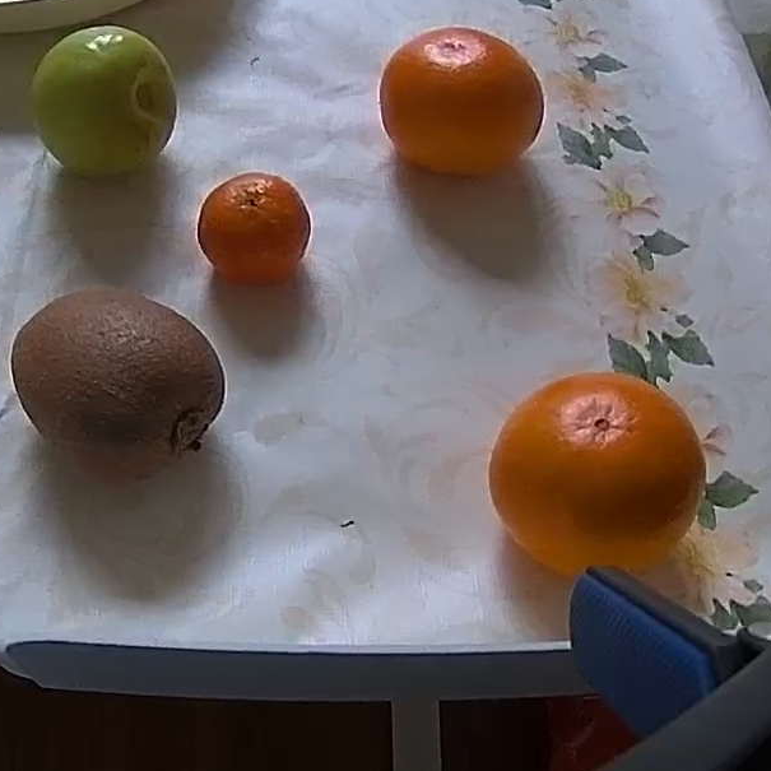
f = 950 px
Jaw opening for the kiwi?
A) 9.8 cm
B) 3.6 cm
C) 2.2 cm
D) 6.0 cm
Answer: D
